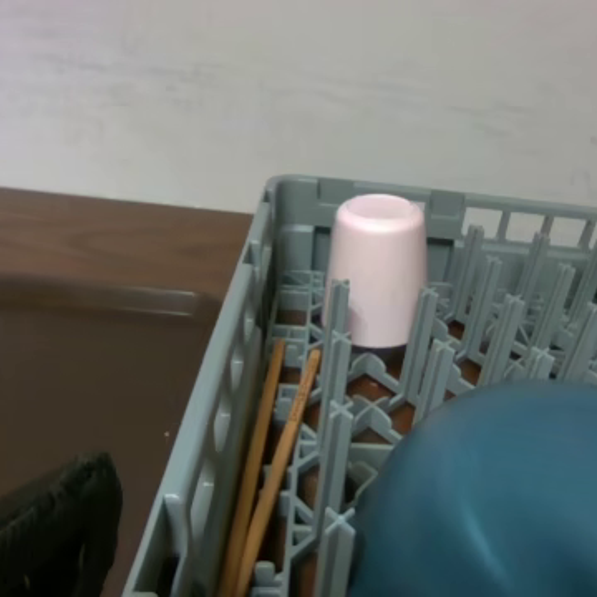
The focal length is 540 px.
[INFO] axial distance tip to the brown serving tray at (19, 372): 218 millimeters.
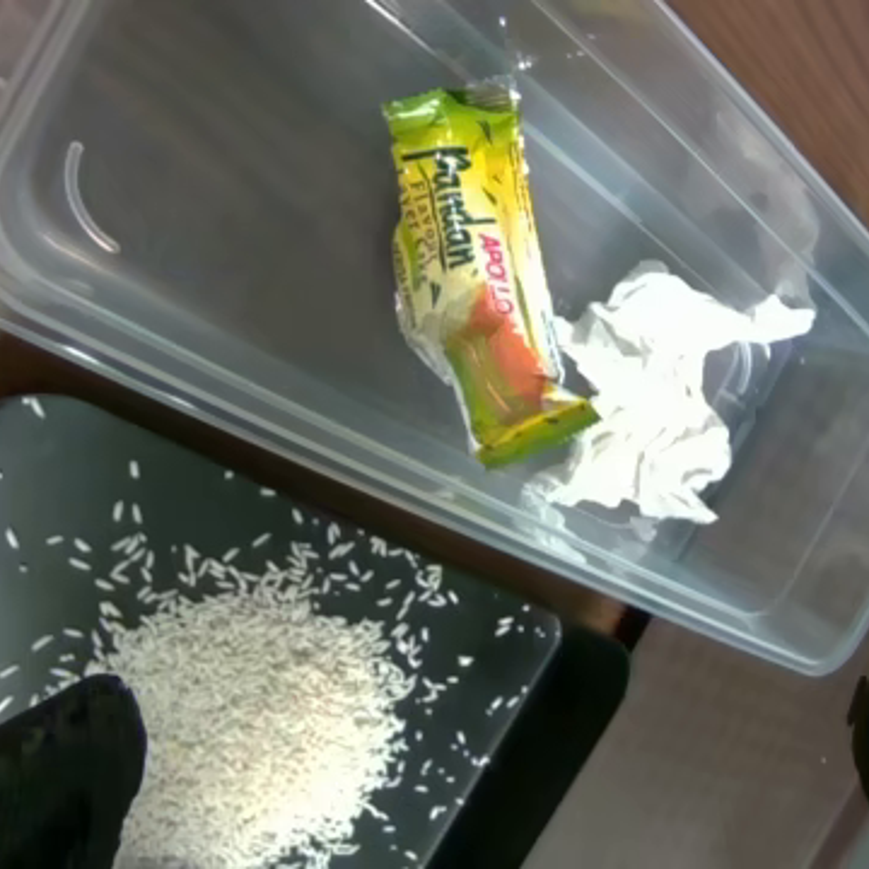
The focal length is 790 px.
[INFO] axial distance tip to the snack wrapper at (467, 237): 189 millimeters.
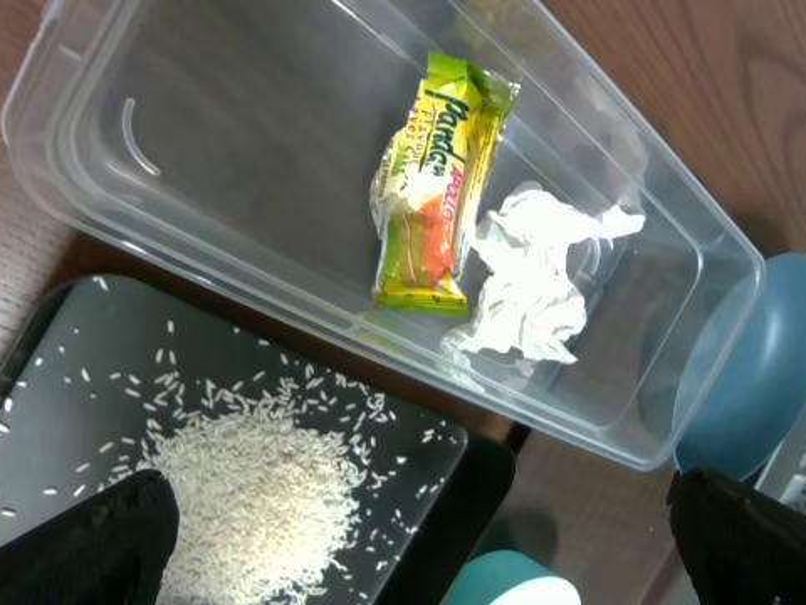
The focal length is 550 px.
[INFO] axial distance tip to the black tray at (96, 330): 137 millimeters.
